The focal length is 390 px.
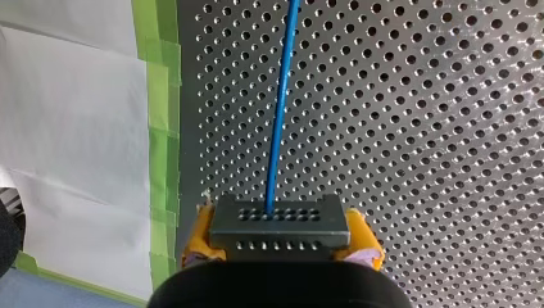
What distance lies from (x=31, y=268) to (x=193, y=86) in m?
0.545

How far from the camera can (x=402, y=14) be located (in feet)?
1.121

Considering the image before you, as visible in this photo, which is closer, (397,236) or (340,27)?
(340,27)

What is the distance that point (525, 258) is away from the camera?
43.2 centimetres

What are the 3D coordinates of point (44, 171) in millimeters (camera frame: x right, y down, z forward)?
(-351, 10, 593)

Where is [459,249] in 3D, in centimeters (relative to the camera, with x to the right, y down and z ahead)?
(21.5, 9.8, 44.8)

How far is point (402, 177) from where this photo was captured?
1.380 feet

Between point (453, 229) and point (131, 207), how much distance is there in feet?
1.396

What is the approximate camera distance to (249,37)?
0.386 meters

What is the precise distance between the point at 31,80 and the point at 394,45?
442 millimetres

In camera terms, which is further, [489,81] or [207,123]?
[207,123]

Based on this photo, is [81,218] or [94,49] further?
[81,218]

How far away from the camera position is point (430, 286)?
0.489 meters

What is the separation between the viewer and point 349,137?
41.3cm

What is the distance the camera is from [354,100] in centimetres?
39.1

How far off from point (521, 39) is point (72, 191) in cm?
59.6

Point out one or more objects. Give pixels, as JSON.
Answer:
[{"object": "blue cable", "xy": [281, 96]}, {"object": "hard connector", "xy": [280, 221]}]

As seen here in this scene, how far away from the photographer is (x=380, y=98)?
38.6cm
